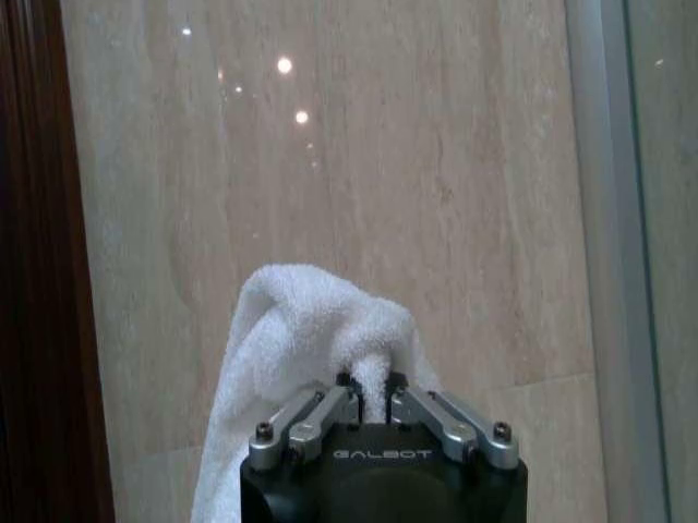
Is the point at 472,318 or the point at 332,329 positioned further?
the point at 472,318

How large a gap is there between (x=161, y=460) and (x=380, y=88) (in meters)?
0.327

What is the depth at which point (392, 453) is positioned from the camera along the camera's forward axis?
0.399 feet

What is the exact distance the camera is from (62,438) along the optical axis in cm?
30.8

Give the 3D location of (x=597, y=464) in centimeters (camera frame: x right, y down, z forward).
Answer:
(23.1, 14.1, 33.2)

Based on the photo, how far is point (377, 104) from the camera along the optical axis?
1.084 ft

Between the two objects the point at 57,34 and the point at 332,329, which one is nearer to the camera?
the point at 332,329

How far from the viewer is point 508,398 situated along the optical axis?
13.02 inches

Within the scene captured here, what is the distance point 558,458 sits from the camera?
13.03 inches

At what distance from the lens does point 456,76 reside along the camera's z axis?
1.091ft

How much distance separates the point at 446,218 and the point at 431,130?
0.209 feet

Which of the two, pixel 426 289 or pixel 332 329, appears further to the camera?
pixel 426 289

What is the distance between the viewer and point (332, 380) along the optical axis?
0.605 ft

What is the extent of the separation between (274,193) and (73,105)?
193 mm

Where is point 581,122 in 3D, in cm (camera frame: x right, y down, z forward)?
(21.5, -10.0, 33.0)

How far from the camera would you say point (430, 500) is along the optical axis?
0.339ft

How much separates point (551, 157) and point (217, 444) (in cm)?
33.4

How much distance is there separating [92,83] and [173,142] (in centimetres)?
8.4

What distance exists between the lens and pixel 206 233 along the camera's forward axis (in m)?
0.325

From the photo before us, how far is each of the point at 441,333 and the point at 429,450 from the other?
21.3cm

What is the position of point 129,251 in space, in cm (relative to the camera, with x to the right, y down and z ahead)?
(-20.5, -1.0, 32.3)
